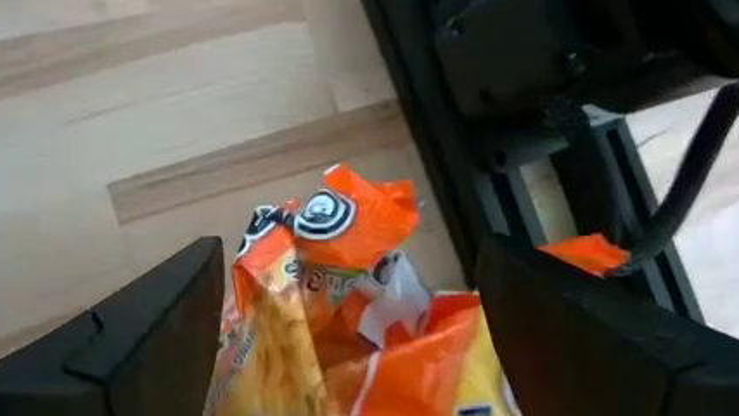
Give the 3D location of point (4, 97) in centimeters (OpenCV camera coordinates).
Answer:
(-9.3, -2.8, 13.2)

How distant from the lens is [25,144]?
0.13 meters

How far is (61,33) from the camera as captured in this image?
13.9 centimetres

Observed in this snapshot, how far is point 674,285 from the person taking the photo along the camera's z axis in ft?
0.68

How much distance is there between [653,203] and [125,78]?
0.18 metres

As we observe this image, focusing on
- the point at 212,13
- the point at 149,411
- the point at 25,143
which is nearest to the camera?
the point at 149,411

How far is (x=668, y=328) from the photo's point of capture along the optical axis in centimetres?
7.3

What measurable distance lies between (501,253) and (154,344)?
0.191 ft

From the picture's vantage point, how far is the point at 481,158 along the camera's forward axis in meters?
0.17

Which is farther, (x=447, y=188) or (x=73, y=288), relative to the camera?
(x=447, y=188)

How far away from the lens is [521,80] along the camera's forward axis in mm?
138

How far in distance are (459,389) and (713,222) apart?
158mm

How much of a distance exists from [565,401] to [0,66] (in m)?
0.14

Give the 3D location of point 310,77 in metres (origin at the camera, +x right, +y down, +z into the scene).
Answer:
(-0.019, -0.041, 0.172)

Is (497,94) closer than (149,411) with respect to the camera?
No

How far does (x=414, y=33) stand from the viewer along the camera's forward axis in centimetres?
17.4

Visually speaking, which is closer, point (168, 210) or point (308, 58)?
point (168, 210)

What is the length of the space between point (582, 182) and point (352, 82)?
88mm

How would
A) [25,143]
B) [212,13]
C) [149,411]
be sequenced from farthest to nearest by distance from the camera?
[212,13], [25,143], [149,411]

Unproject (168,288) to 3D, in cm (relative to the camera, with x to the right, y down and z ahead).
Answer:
(-2.9, 1.1, 7.9)

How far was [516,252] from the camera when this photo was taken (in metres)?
0.10

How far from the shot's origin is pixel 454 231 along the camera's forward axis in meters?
0.19

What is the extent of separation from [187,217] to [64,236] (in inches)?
1.24
